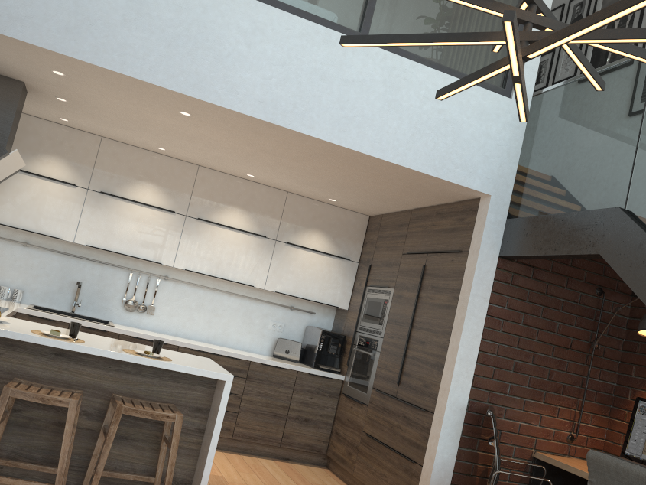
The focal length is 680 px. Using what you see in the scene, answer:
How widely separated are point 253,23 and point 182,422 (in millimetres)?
2407

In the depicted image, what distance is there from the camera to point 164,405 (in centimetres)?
396

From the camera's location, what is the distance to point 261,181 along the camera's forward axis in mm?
6196

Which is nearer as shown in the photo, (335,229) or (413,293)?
(413,293)

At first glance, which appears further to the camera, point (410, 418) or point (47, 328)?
point (410, 418)

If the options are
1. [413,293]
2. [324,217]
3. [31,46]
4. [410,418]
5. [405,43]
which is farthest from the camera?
[324,217]

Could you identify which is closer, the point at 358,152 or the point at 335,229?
the point at 358,152

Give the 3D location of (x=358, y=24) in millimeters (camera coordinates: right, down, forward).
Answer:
(234, -1418, 4458)

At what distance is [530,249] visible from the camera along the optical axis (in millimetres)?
4395

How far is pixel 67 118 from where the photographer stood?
546 centimetres

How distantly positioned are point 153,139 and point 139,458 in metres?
2.58

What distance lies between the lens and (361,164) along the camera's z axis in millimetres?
4708

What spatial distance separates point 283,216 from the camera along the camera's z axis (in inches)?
251

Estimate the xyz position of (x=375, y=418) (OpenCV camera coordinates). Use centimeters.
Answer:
(42, 141, 544)

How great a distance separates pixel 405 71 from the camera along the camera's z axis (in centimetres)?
451

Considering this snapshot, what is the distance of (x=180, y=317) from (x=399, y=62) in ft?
10.5

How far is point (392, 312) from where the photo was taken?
222 inches

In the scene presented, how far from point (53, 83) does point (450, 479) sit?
3.72 m

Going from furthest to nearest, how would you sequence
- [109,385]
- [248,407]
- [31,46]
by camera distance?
[248,407], [109,385], [31,46]

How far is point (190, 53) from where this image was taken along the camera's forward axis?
403 centimetres

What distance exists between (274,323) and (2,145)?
315 cm

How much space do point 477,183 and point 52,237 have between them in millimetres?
3493

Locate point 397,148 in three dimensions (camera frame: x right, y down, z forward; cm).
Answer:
(49, -62, 447)
